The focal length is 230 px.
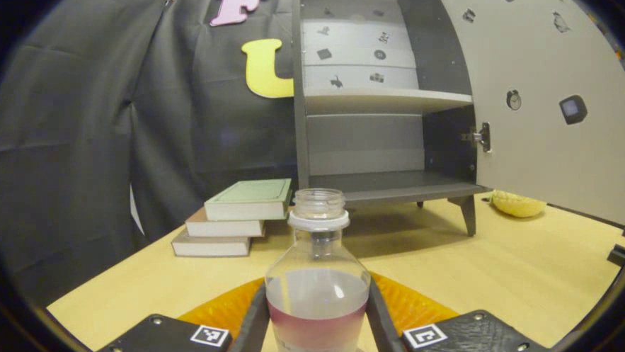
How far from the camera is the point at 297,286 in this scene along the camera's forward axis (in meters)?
0.10

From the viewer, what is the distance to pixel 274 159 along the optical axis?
0.81 meters

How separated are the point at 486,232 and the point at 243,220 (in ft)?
1.84

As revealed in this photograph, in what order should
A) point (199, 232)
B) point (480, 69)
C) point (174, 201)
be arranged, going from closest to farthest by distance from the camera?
point (480, 69), point (199, 232), point (174, 201)

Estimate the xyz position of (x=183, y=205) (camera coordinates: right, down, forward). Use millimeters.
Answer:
(-525, 140, 809)

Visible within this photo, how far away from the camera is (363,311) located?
10.6cm

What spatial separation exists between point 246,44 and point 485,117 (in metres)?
0.89

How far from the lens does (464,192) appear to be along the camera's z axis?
0.36 meters

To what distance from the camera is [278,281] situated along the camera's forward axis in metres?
0.11

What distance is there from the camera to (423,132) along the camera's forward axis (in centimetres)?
61.8

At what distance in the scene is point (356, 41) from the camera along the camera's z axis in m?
0.60

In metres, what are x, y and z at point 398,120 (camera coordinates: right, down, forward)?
(0.255, -0.185, 0.615)

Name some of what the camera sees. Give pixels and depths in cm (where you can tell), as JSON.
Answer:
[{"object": "cabinet", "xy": [376, 104]}, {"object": "bottle", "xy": [318, 310], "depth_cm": 9.5}]

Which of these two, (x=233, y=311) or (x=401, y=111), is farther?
(x=401, y=111)

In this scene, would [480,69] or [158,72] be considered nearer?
[480,69]

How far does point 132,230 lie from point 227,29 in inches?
41.07

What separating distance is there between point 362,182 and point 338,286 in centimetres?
41.7

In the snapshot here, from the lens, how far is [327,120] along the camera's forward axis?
2.011 ft
